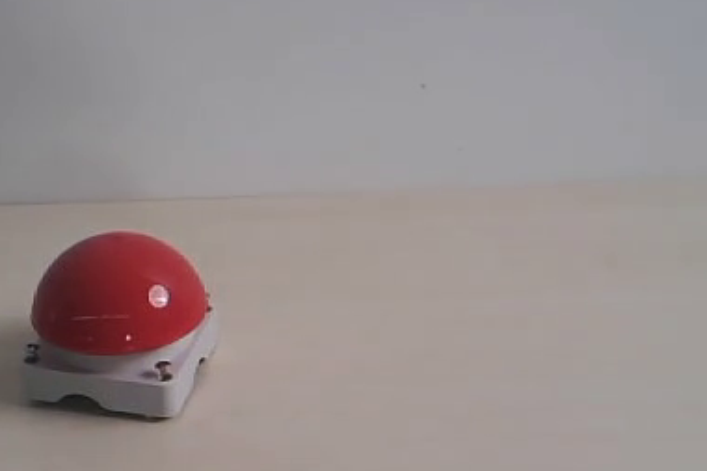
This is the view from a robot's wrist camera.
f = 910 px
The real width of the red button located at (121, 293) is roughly 9 cm.
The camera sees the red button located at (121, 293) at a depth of 44 cm.
